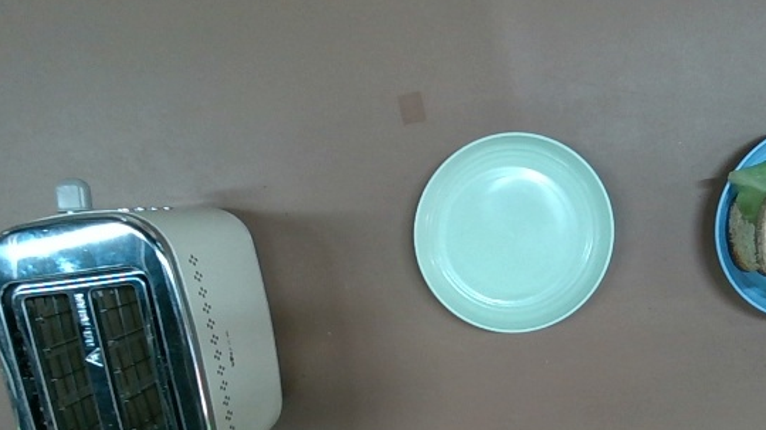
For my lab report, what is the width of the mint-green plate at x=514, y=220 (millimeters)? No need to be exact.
It measures about 199mm.
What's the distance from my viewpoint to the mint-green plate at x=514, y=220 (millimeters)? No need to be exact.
It's roughly 560mm from the lens.
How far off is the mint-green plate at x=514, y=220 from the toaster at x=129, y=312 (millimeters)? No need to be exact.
356mm or so.
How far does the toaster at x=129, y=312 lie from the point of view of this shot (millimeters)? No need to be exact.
The depth is 430mm.
